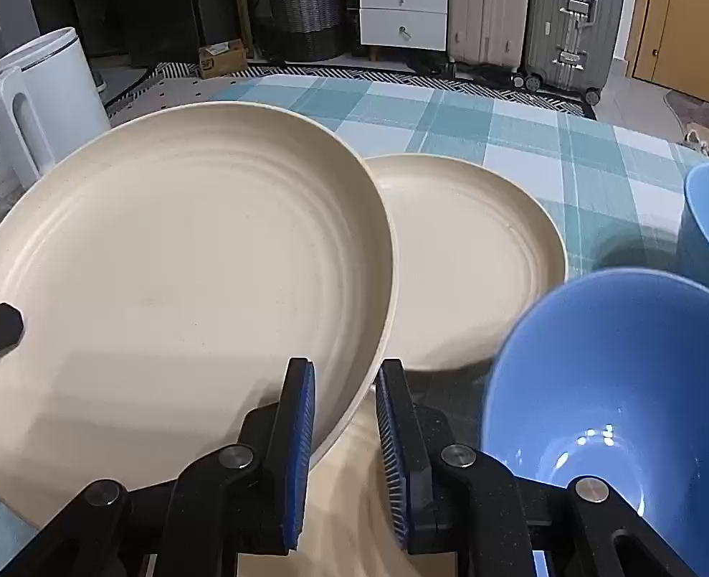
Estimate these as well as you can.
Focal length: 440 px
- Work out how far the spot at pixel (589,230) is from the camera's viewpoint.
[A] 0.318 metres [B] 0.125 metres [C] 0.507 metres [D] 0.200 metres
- A
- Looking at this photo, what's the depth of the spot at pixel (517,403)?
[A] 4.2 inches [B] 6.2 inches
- B
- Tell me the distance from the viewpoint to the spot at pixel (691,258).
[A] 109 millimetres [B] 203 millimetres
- B
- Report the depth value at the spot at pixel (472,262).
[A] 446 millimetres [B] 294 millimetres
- B
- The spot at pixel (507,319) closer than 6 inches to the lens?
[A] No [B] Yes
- A
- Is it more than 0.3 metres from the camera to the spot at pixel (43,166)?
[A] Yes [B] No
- A
